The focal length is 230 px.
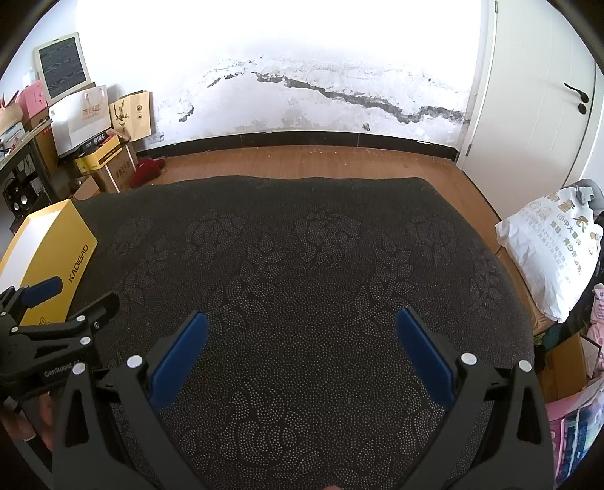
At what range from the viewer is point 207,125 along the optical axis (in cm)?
131.4

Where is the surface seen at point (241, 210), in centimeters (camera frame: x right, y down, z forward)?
(-9.5, -5.6, 34.5)

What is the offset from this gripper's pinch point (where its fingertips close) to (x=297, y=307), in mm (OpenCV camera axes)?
(-8, 28, 114)

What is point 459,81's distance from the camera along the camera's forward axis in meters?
0.988

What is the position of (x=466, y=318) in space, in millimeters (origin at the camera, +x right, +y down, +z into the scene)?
(198, 88, 223)

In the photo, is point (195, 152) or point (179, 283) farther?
point (195, 152)

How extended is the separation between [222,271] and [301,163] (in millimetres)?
1158

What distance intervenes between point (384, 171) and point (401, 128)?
0.415 metres

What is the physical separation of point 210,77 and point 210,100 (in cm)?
16.3

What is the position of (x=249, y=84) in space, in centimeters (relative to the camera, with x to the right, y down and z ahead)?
(-32.9, -98.8, 113.4)

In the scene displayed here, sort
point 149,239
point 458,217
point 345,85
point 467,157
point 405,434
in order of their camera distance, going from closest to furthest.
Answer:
1. point 405,434
2. point 149,239
3. point 458,217
4. point 345,85
5. point 467,157

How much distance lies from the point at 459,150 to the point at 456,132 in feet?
0.484

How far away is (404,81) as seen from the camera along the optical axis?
1084 millimetres

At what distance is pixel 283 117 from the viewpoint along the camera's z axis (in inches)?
51.70

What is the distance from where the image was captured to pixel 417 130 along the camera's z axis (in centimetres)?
132.6

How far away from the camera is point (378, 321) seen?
0.755 feet

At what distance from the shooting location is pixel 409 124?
4.272 feet

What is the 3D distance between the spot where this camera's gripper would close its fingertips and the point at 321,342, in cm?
10.7

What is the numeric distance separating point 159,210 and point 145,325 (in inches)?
8.61

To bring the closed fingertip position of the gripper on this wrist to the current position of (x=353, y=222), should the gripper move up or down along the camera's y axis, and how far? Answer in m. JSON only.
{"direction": "up", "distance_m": 0.072}

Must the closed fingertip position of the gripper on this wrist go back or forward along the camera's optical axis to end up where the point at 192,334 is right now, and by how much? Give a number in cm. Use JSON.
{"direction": "back", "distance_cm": 3.8}

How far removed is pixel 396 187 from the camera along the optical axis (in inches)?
15.52

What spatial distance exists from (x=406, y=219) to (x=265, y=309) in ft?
0.814

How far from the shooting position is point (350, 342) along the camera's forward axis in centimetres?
21.6

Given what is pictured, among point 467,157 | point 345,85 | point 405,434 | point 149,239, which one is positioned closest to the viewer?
point 405,434

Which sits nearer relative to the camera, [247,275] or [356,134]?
[247,275]

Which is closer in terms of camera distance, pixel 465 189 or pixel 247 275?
pixel 247 275
